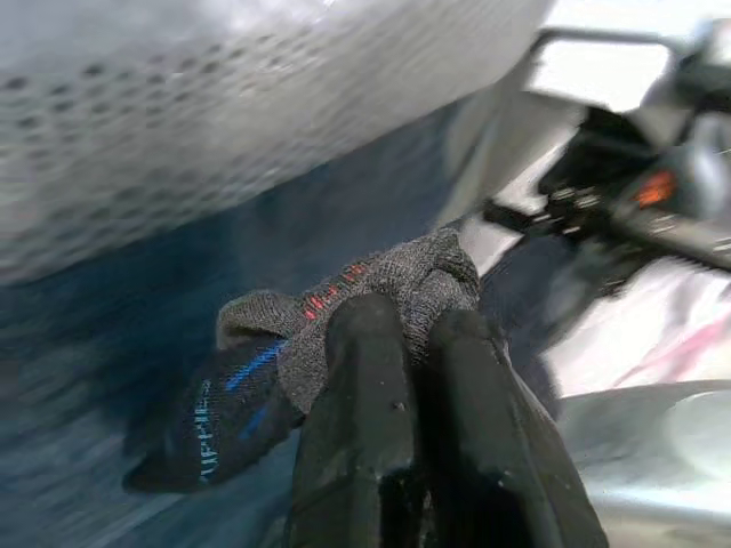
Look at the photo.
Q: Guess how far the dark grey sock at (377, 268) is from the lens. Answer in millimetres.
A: Approx. 103 mm
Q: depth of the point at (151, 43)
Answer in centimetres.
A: Approx. 10.6 cm
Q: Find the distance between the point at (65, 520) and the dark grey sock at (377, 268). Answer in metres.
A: Approx. 0.231 m
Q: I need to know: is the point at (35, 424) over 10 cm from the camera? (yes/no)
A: Yes
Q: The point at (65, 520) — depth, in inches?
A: Approx. 9.0 in
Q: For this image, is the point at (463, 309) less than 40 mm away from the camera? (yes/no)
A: No
